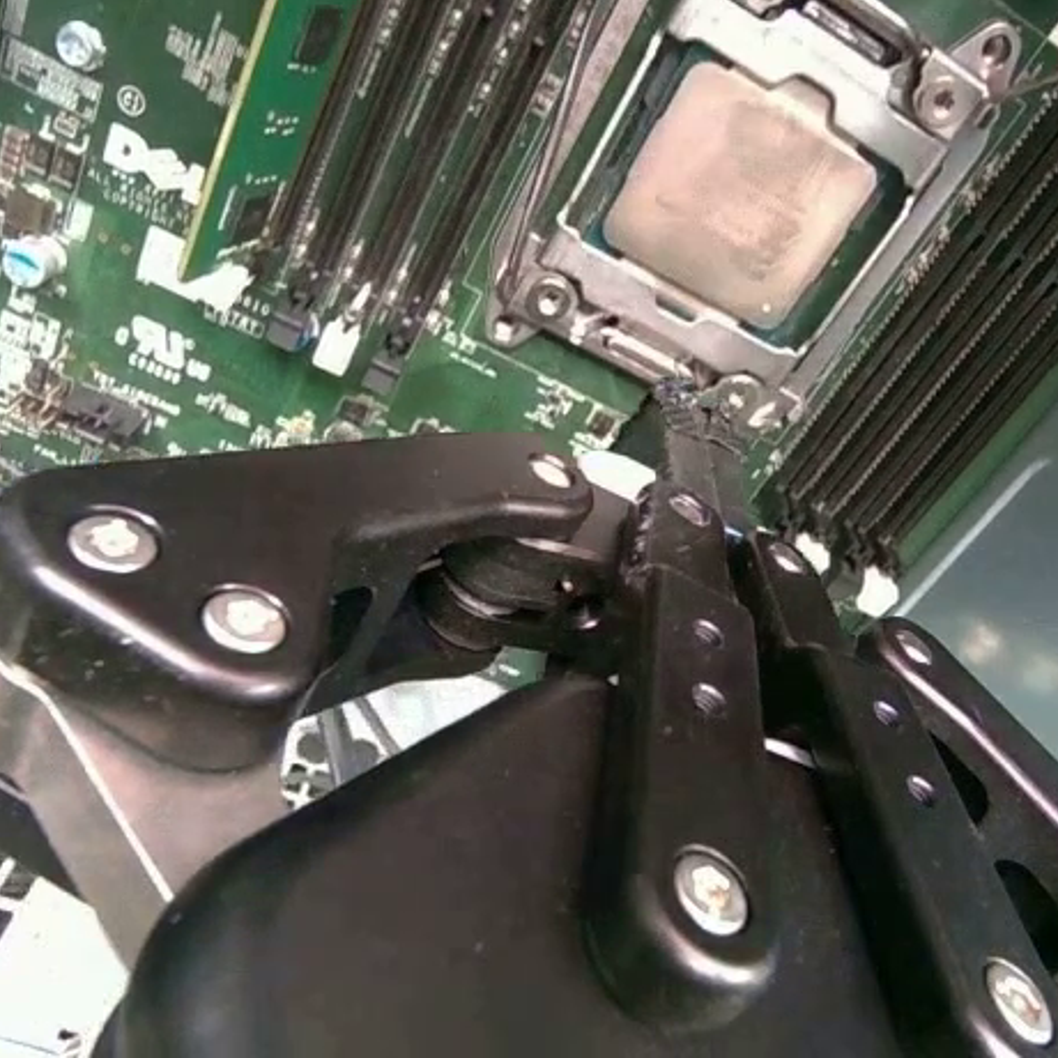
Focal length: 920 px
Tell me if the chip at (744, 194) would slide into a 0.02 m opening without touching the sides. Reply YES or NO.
NO
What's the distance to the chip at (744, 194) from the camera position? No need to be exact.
Its depth is about 0.18 m.
